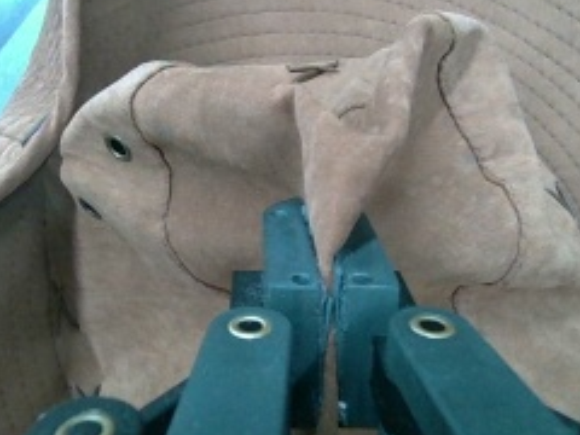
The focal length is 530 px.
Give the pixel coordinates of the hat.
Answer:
[419,141]

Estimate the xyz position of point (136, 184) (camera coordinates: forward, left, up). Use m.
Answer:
(0.146, 0.044, 0.009)

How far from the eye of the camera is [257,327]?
0.076m

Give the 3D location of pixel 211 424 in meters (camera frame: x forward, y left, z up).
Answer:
(0.057, 0.009, -0.022)

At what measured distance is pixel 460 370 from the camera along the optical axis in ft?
0.216

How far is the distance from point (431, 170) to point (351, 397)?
2.96 inches

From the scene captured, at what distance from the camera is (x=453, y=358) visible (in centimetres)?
6.8

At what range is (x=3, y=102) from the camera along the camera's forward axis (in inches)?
56.36

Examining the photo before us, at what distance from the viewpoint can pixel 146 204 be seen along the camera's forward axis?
0.147m

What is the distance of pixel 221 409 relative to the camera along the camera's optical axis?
0.059 metres

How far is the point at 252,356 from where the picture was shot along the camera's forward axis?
68mm

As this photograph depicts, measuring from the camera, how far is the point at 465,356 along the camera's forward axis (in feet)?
0.224

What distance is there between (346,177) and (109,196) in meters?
0.081
